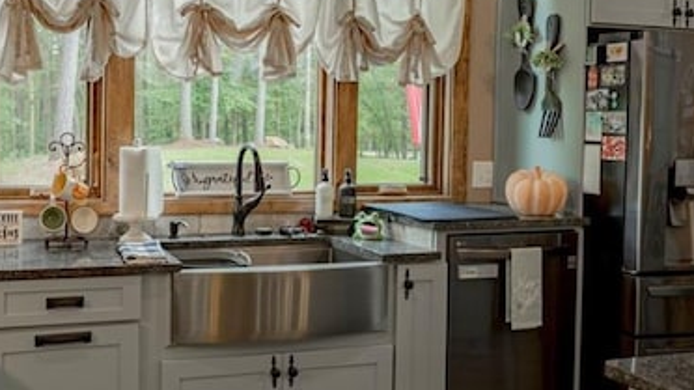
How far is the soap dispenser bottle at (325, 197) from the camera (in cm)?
355.9
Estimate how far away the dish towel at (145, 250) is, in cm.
294.0
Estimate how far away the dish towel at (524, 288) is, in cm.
327.0
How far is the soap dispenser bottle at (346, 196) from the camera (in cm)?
357.2
